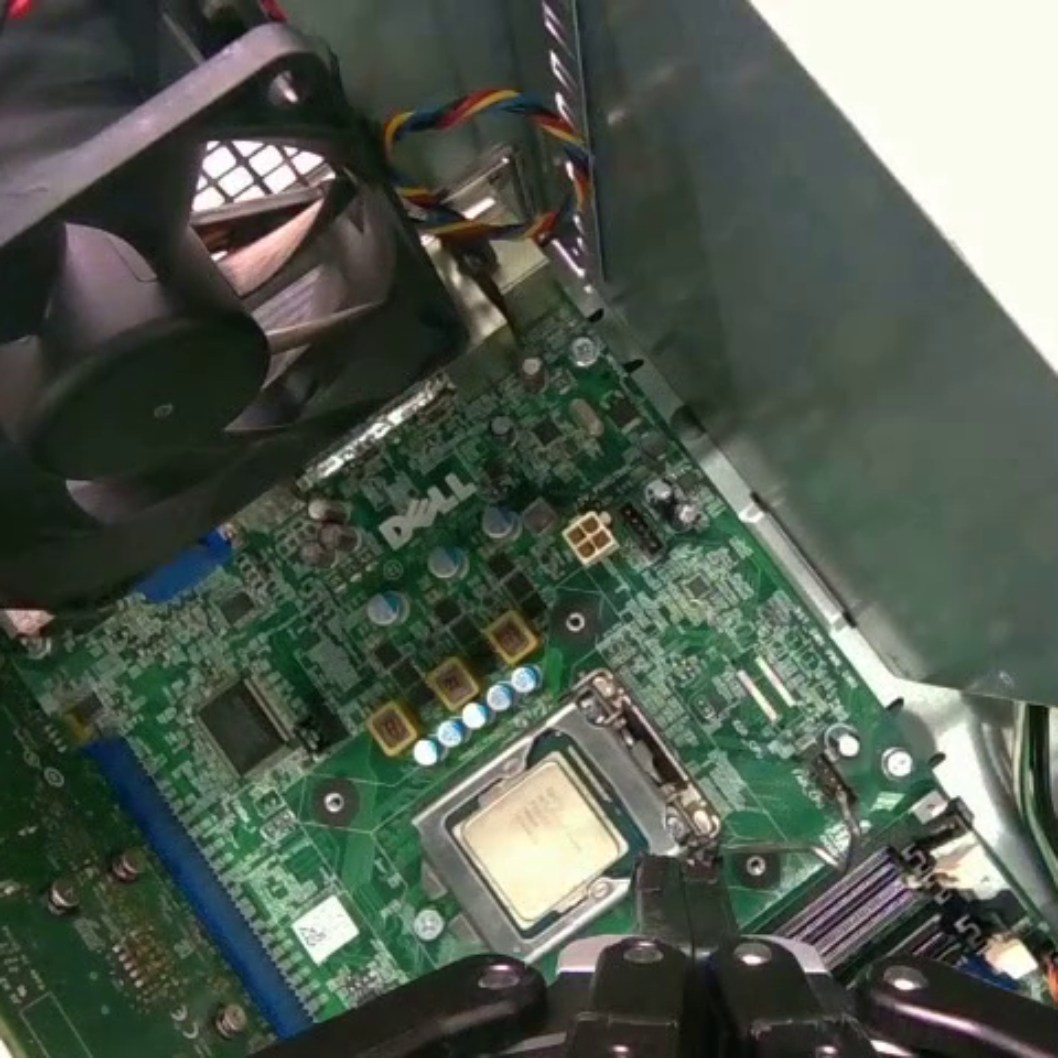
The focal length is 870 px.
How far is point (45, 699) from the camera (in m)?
0.210
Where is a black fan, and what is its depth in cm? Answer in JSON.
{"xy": [137, 362], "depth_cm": 11.8}
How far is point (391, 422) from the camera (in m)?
0.227
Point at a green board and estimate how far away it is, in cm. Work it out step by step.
Position in the image: (691, 611)
Edges: (230, 889), (755, 540)
Size in the image = sqrt((755 - 230)^2 + (889 - 540)^2) = 630 px
Physical size ≈ 15.9 cm
Distance from the camera = focal length * physical size / size in the image = 870 * 15.9 / 630 = 22.0 cm
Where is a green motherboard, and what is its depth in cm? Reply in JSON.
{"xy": [490, 660], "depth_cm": 22.1}
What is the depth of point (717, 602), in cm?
22.4
